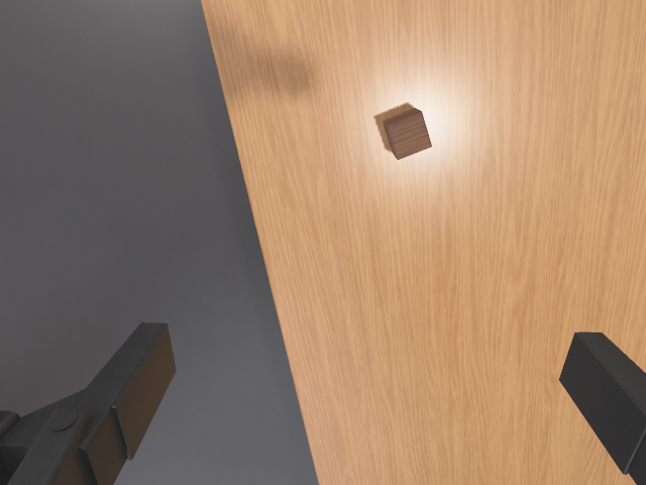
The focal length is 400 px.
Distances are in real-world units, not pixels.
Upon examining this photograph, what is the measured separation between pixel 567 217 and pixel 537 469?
1.240 feet

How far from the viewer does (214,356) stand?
1.593 metres

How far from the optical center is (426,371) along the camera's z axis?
0.497 meters

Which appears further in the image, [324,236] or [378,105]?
[324,236]

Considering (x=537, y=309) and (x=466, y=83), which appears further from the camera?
(x=537, y=309)

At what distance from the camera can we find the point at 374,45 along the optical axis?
1.150ft

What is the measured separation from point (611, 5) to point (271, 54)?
28.7cm

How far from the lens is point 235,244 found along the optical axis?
54.84 inches

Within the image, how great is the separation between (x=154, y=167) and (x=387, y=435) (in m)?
1.088

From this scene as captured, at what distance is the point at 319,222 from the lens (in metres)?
0.418

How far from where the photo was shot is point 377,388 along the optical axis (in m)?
0.509

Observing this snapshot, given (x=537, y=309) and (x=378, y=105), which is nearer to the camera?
(x=378, y=105)

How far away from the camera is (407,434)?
0.541 m

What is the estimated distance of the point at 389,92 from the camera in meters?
0.366

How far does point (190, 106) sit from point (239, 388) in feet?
3.612

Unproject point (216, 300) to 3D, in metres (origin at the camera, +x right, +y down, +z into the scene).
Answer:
(-0.391, 0.213, 1.487)

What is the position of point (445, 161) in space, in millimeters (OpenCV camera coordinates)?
(118, -78, 391)
